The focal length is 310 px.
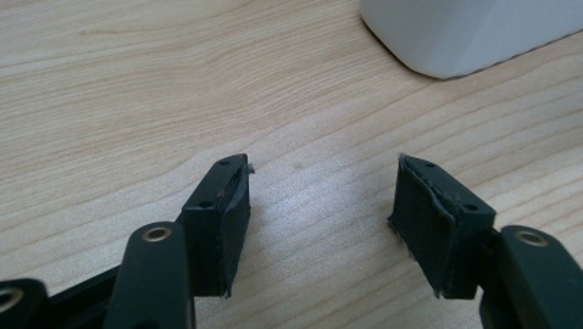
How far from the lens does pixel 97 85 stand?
0.140 m

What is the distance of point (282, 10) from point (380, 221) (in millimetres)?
124

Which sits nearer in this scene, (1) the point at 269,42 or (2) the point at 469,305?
(2) the point at 469,305

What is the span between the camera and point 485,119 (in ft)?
0.426

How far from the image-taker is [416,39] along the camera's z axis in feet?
0.425

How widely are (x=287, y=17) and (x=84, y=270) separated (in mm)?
144

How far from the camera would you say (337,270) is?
10.0 cm

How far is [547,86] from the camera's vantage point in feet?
0.457

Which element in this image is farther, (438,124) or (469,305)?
(438,124)

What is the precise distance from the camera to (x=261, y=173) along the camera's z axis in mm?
117

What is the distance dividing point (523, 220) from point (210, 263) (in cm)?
10.6

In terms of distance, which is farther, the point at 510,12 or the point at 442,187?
the point at 510,12

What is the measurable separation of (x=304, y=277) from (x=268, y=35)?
0.118 metres

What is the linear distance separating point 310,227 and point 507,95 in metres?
0.108

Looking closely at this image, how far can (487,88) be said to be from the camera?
13.9cm

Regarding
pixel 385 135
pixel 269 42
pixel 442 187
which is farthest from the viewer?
pixel 269 42

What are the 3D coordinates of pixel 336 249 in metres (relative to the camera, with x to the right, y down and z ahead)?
(0.015, 0.028, 0.103)

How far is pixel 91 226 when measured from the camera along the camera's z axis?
0.351 ft

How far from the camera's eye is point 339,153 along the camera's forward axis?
12.2 centimetres

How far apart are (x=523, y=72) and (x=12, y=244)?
216mm

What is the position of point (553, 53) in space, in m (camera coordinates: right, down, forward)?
(0.127, -0.054, 0.150)

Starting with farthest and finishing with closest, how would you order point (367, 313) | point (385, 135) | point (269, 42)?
point (269, 42) > point (385, 135) > point (367, 313)

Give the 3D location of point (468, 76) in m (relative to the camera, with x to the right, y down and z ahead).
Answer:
(0.082, -0.040, 0.142)
